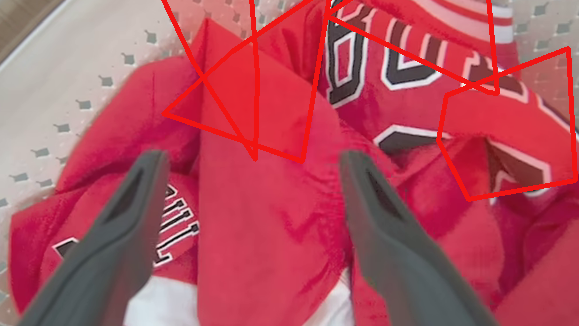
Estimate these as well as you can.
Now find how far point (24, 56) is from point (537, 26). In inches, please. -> 8.5 in
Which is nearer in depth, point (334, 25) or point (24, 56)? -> point (24, 56)
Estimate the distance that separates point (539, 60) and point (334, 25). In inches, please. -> 3.8 in
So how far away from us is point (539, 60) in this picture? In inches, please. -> 7.8 in
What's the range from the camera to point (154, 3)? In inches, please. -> 7.3 in
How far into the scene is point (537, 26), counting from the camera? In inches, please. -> 7.4 in
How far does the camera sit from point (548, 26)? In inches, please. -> 7.2 in
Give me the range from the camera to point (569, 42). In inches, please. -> 7.2 in
